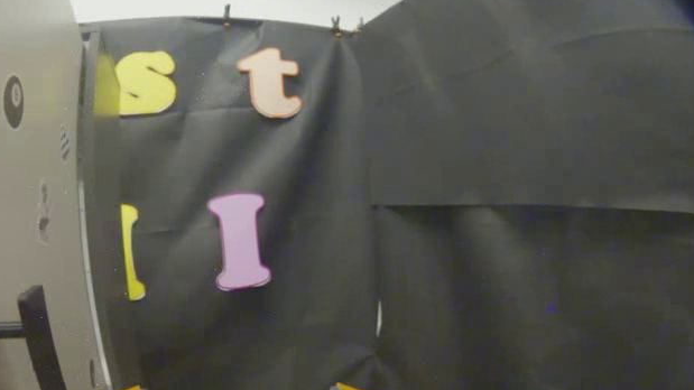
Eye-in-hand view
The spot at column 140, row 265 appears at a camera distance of 82 cm.
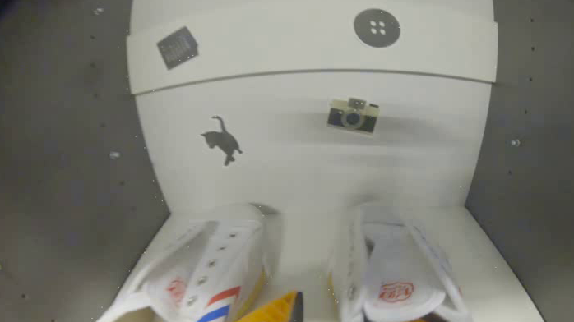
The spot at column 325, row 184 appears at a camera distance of 25 cm.
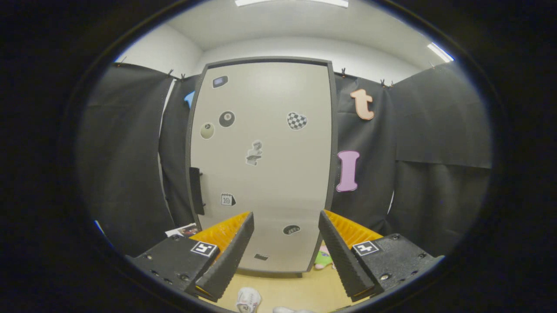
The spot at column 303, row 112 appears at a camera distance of 30 cm.
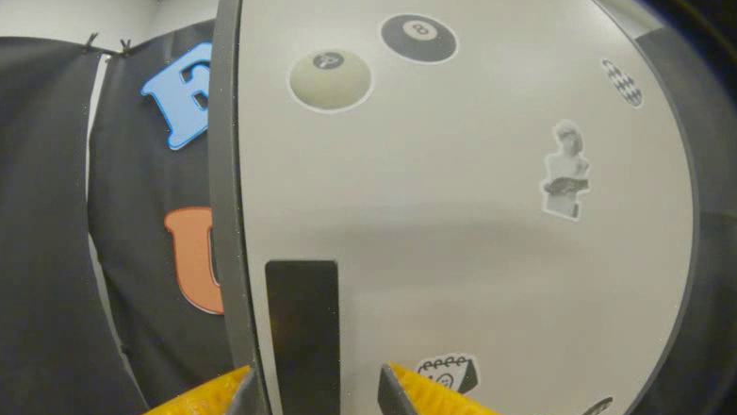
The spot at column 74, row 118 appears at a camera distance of 52 cm.
